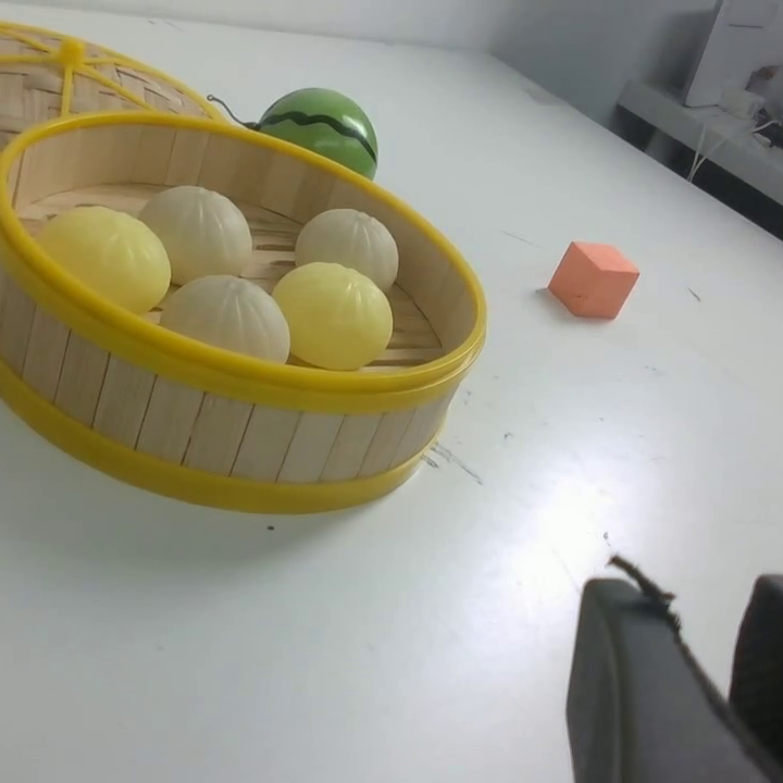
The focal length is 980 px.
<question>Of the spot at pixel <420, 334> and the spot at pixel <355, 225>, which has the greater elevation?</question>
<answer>The spot at pixel <355, 225></answer>
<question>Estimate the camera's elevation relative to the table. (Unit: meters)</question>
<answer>About 0.249 m</answer>
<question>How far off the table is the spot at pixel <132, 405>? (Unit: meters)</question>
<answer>About 0.033 m</answer>
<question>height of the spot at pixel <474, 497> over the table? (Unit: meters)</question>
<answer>About 0.000 m</answer>
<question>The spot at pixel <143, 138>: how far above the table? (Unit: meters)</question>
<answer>About 0.055 m</answer>
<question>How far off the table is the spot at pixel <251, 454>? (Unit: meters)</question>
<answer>About 0.026 m</answer>
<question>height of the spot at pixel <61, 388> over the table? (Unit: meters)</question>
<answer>About 0.024 m</answer>
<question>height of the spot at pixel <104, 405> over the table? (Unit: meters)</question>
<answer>About 0.029 m</answer>
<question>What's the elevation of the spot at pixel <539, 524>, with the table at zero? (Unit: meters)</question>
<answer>About 0.000 m</answer>
